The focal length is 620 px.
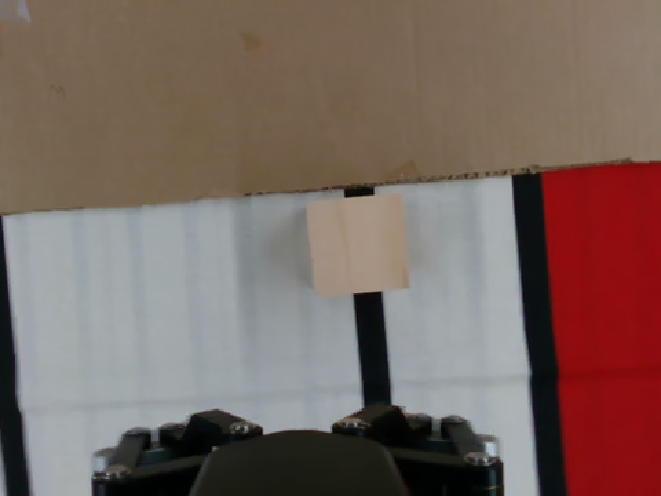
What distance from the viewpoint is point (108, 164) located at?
17.09 inches

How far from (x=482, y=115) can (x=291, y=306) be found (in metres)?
0.19

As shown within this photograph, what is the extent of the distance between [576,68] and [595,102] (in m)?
0.03

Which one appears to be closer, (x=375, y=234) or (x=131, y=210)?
(x=375, y=234)

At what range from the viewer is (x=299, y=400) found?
0.44m

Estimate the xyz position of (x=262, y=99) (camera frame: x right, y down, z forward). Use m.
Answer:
(-0.048, -0.104, 0.436)

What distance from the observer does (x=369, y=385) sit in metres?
0.45

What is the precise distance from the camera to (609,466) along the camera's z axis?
1.479ft

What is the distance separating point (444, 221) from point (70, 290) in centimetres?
27.1

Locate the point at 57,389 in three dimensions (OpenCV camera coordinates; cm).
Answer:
(-19.6, 10.1, 43.8)

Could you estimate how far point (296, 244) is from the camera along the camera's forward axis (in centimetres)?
44.3

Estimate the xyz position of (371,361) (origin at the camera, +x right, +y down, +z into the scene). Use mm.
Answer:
(29, 81, 445)

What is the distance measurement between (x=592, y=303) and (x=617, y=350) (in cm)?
3.7

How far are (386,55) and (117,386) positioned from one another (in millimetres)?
301

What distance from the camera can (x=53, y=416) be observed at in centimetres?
43.8

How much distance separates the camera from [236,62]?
43.4cm

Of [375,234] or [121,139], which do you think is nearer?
[375,234]

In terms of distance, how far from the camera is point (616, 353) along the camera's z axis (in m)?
0.45

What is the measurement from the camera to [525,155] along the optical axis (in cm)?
44.3

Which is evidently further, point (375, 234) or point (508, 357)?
point (508, 357)

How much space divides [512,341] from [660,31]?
238mm
